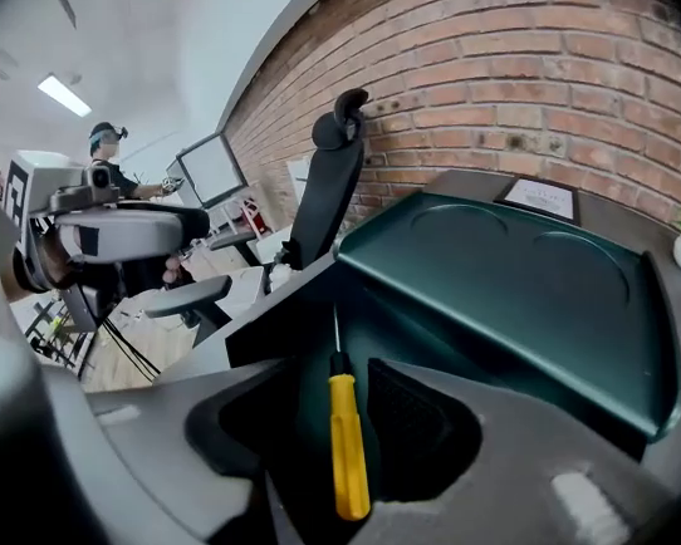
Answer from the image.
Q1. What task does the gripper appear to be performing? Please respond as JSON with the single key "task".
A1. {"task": "handling a screwdriver at a dark green container"}

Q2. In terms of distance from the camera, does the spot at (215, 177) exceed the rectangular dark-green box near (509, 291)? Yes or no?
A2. yes

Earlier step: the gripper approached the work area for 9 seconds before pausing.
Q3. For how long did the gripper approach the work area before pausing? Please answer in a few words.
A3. 9 seconds

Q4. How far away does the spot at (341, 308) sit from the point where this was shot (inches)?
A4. 7.4 inches

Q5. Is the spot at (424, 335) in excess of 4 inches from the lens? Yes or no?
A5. yes

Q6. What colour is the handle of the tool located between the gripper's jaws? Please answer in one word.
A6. Yellow

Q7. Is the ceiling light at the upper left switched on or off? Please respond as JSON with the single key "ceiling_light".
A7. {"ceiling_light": "on"}

